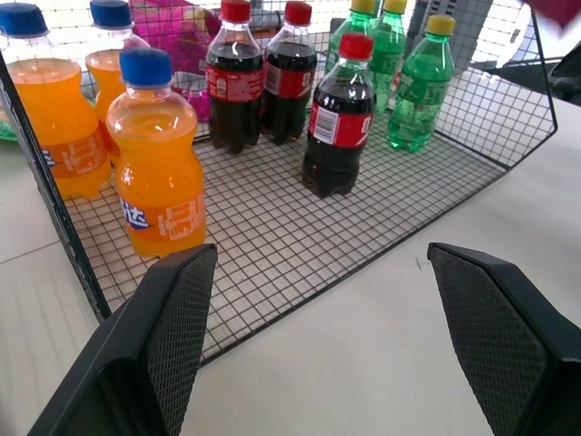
**Question:** closest to cam between the point at (x=475, y=150) and the point at (x=31, y=325)?
**Answer:** The point at (x=31, y=325)

**Question:** closest to cam between the point at (x=203, y=25) and the point at (x=47, y=104)?
**Answer:** The point at (x=47, y=104)

**Question:** closest to cam between the point at (x=368, y=223) and the point at (x=97, y=15)?
**Answer:** The point at (x=97, y=15)

**Question:** What's the distance from my viewpoint to the point at (x=421, y=60)? Round it.
**Answer:** 41 centimetres

